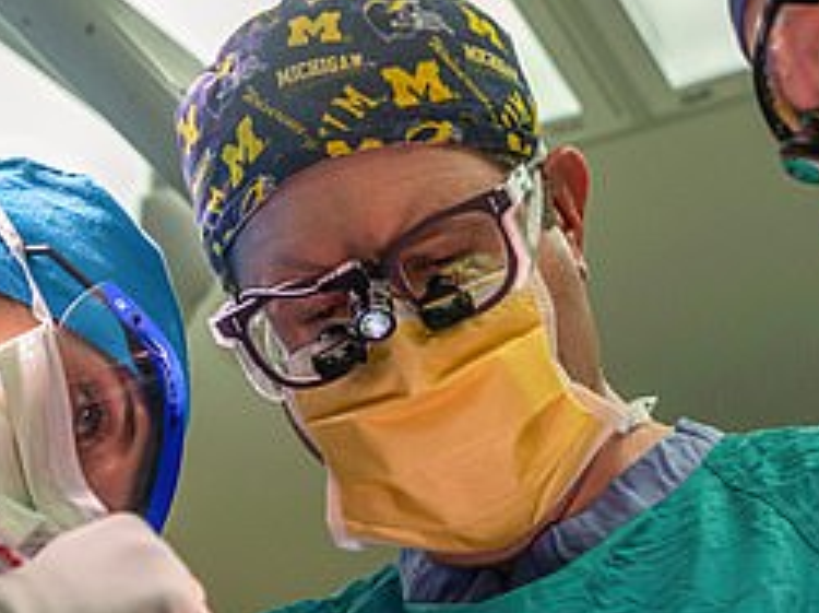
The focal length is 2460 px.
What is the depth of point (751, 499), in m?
1.209
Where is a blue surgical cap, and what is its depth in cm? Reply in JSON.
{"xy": [40, 227], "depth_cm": 138.3}
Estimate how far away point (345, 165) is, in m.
1.284
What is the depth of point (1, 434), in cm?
121.2
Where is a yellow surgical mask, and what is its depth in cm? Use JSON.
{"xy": [457, 434], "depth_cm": 123.9}
